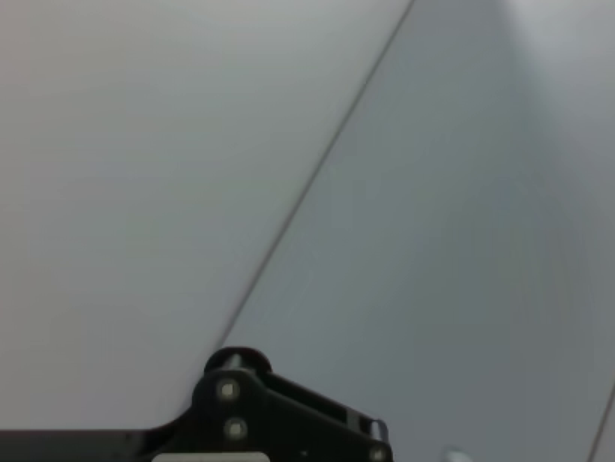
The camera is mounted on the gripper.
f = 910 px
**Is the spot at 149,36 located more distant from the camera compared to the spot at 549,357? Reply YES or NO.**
YES

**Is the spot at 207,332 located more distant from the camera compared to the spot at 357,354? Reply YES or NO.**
YES

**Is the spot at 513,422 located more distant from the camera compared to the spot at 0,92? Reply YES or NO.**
NO

